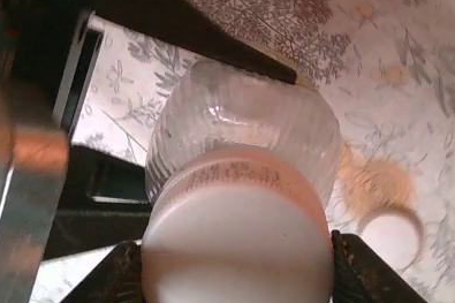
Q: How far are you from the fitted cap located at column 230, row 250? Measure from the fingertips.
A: 1.1 centimeters
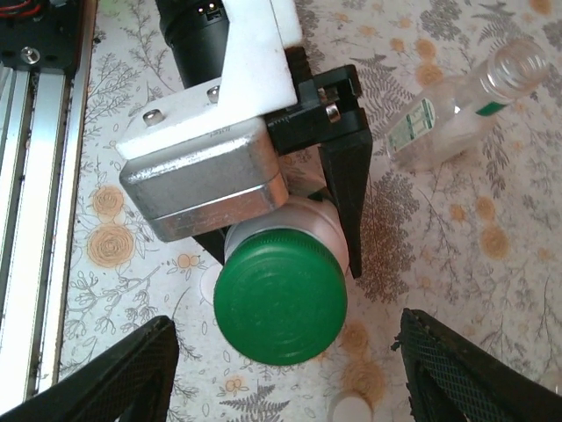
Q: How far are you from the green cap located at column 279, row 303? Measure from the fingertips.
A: 0.8 centimeters
